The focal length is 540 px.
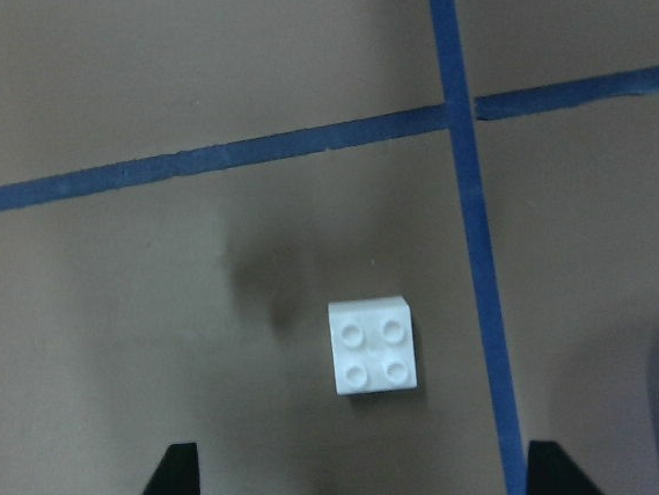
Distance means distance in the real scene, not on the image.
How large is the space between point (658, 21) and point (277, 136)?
0.16 m

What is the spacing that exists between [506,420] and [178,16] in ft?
0.70

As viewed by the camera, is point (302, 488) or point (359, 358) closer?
point (359, 358)

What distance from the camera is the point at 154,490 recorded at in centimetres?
11.7

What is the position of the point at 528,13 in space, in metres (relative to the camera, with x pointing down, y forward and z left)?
(-0.093, 0.214, -0.079)

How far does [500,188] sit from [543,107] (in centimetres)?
3.6

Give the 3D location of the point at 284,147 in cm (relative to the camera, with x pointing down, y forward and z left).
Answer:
(-4.0, 21.8, 1.8)

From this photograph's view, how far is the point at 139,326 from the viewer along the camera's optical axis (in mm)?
225

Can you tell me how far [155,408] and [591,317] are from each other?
0.19 meters

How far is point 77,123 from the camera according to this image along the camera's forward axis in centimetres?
21.7

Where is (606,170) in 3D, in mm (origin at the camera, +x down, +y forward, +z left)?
(-31, 220, -113)

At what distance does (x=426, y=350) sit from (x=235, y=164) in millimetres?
111

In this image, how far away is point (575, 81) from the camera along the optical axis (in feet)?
0.71

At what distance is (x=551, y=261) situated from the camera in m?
0.22

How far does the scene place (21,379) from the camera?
0.23m

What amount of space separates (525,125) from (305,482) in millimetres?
176

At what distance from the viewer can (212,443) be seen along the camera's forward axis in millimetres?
230

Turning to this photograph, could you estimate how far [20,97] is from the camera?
0.22 meters

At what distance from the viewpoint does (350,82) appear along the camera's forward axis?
0.709ft
